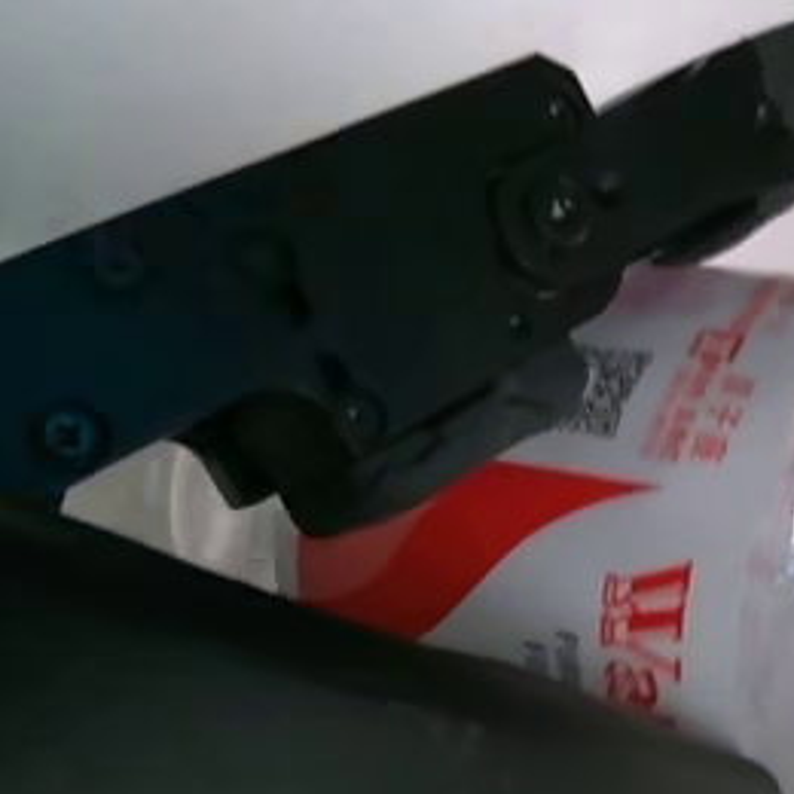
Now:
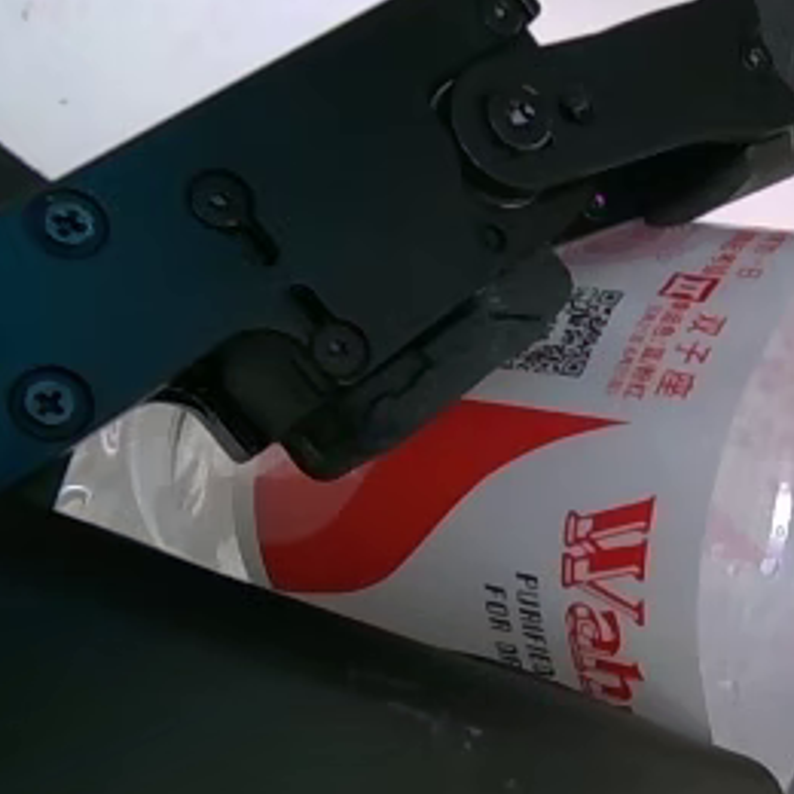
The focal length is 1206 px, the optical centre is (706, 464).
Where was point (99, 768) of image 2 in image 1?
on the gripper
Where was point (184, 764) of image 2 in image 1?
on the gripper
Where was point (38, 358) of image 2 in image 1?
on the gripper
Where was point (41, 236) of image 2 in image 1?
on the gripper
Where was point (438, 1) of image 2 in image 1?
on the gripper
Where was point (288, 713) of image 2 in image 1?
on the gripper
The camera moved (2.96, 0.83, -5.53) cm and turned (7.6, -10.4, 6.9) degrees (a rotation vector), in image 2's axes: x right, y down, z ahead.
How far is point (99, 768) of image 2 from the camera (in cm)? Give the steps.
Same point in image 1: it moves with the camera, so can't triangulate
Depth: about 5.5 cm
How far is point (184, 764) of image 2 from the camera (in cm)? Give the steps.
Same point in image 1: it moves with the camera, so can't triangulate
Depth: about 5.7 cm
